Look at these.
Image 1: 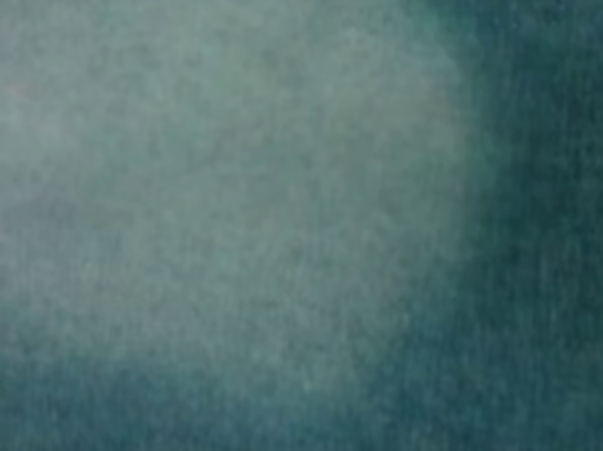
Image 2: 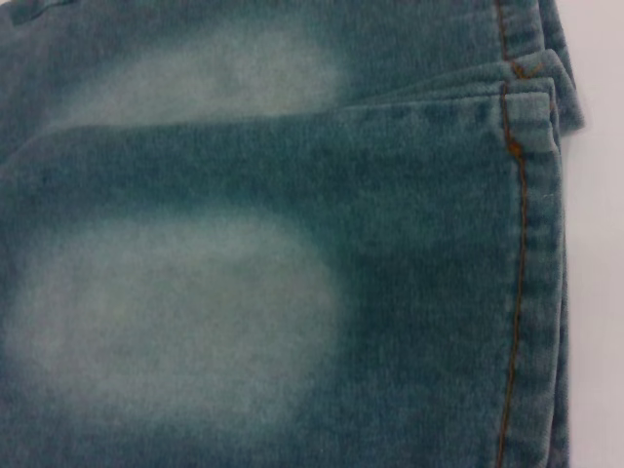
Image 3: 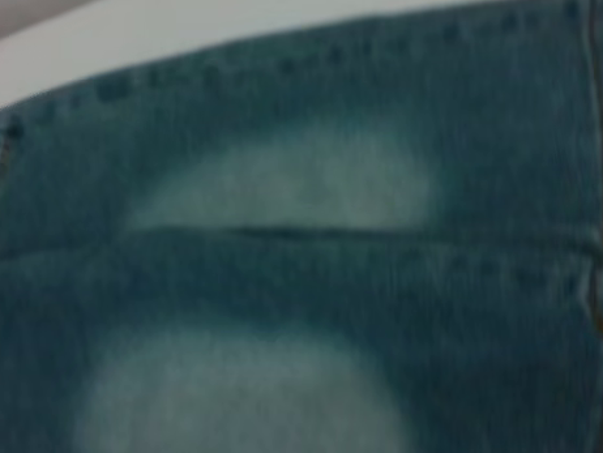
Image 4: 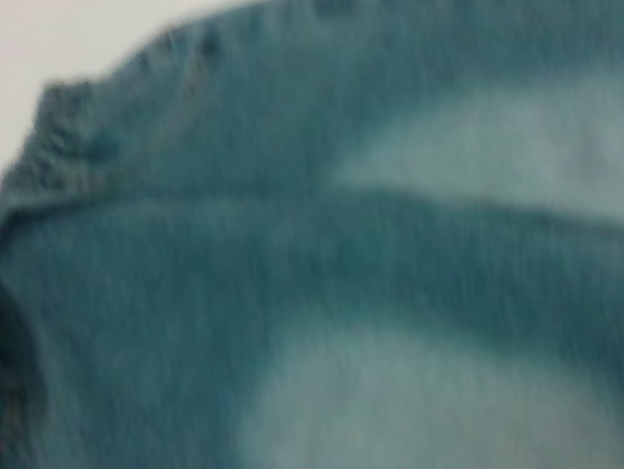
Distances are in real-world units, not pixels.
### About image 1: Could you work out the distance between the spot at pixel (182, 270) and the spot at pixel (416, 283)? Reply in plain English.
The spot at pixel (416, 283) lies at a distance from the spot at pixel (182, 270) of about 0.056 metres.

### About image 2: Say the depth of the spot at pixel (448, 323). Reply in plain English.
From the lens, the spot at pixel (448, 323) is about 0.221 metres away.

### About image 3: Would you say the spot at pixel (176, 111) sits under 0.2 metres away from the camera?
no

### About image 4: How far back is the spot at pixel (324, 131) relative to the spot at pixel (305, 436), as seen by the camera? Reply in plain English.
Depth-wise, the spot at pixel (324, 131) exceeds the spot at pixel (305, 436) by 0.075 metres.

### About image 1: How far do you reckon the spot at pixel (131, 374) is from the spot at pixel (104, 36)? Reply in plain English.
Straight-line distance, the spot at pixel (131, 374) to the spot at pixel (104, 36): 0.073 metres.

